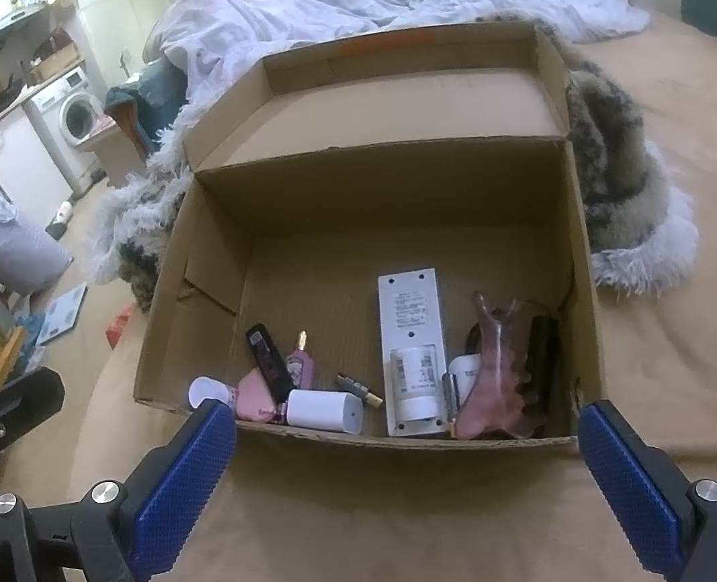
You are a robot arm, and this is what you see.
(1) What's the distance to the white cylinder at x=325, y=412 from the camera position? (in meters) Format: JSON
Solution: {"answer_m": 0.265}
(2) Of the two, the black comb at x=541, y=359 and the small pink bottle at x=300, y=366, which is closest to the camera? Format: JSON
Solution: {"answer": "black comb"}
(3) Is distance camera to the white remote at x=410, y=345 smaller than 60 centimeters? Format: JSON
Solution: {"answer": true}
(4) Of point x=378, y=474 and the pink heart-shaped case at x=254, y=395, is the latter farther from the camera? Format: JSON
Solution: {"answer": true}
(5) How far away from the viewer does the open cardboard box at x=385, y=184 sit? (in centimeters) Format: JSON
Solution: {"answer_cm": 29.6}
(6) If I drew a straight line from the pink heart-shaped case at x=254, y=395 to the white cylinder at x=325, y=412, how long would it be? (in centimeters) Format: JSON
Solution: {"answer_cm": 7.1}
